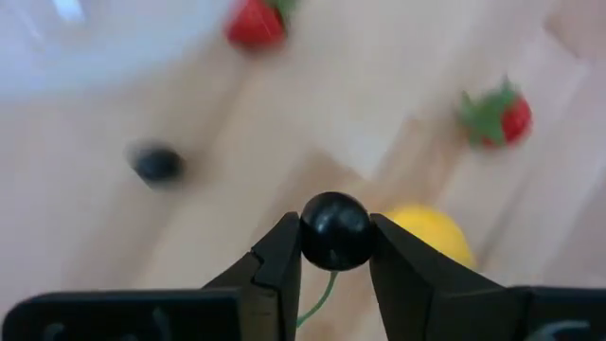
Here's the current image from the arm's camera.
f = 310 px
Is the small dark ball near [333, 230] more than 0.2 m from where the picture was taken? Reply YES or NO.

NO

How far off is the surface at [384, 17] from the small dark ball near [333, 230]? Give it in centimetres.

17

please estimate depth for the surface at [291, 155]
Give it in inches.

8

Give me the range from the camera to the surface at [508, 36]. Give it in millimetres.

211

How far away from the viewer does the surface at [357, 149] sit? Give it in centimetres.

20

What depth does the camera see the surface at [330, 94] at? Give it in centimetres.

20

